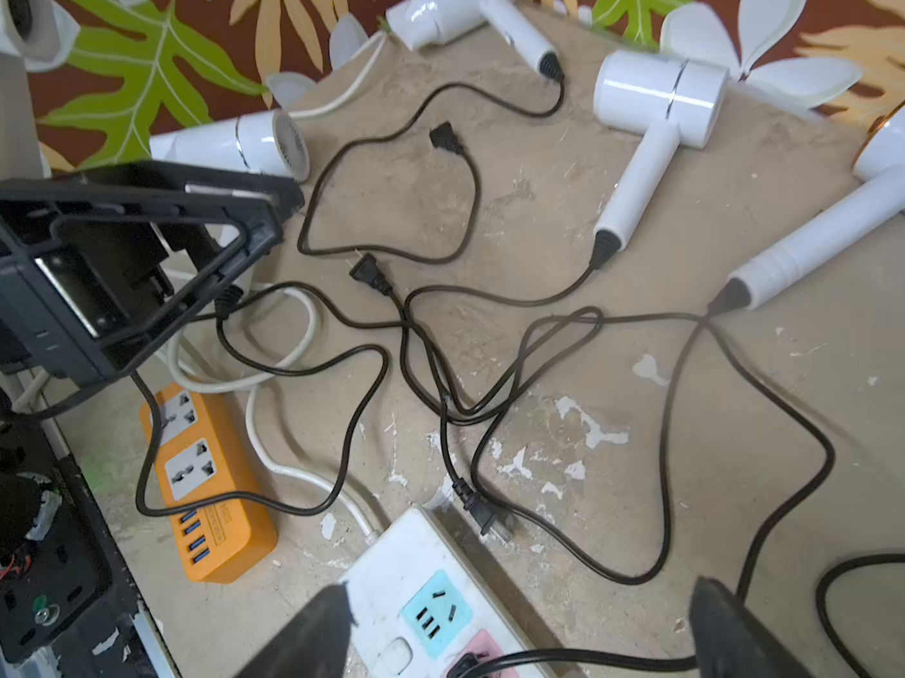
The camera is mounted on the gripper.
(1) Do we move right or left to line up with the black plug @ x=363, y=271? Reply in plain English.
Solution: Left.
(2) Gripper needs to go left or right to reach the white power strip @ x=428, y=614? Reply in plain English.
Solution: Pretty sure it's left.
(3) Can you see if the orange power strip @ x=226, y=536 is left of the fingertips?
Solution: yes
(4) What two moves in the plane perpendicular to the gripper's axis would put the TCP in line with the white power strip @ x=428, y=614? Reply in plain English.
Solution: To center the white power strip @ x=428, y=614 on the tool axis, the gripper moves 5.7 cm left and 16.2 cm down.
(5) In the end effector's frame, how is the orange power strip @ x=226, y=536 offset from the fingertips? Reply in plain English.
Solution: The gripper should go 20.6 cm left, 14.9 cm down and 15.6 cm forward.
